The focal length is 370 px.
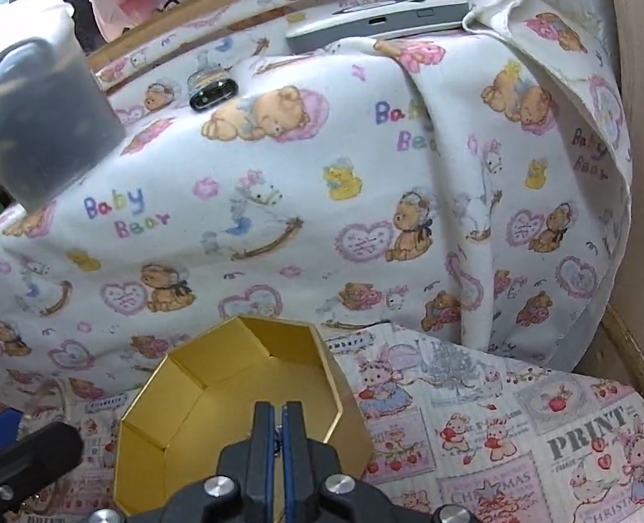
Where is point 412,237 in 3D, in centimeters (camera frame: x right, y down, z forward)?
(4.6, -1.3, 18.4)

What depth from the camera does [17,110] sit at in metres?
0.121

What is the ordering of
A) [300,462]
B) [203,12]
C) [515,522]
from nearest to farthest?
[300,462]
[515,522]
[203,12]

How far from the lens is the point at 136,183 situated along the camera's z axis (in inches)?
5.49

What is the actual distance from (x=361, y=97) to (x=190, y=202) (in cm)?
8.2

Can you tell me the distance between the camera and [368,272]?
0.192m

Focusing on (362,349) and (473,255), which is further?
(362,349)

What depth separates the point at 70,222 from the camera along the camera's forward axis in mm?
142

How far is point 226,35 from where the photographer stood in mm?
201

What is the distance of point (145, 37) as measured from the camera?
21.9cm

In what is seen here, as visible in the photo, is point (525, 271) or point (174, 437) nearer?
point (174, 437)

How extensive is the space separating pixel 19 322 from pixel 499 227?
0.292 meters

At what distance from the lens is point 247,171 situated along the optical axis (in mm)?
144

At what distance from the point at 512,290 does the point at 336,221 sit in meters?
0.136

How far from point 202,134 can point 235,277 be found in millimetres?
78

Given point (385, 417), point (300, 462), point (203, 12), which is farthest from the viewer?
point (203, 12)

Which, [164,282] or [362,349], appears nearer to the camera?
[164,282]

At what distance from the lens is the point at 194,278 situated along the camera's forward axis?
182 millimetres

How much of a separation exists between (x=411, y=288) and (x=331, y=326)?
52 millimetres

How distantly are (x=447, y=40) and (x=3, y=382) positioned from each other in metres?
0.375

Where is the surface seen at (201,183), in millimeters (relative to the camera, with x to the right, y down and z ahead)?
(-48, -33, 143)

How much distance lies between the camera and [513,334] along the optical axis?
0.249 metres

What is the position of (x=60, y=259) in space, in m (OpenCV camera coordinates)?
(-0.133, -0.006, 0.156)
